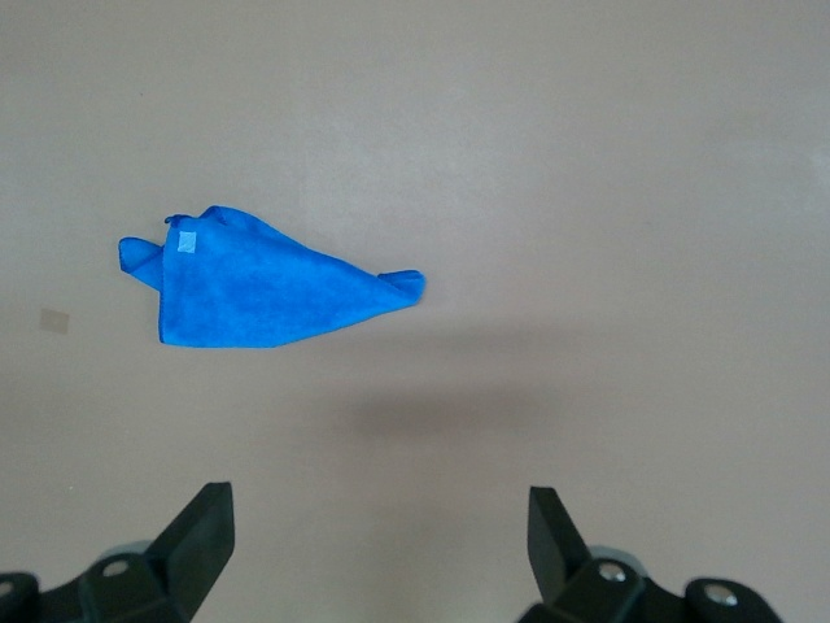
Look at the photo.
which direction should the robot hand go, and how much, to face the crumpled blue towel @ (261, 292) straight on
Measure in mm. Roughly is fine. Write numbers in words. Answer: one hundred fifty-three millimetres left, then thirty-nine millimetres up
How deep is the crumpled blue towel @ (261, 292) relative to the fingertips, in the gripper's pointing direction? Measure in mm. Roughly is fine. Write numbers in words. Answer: three hundred seventy-eight millimetres
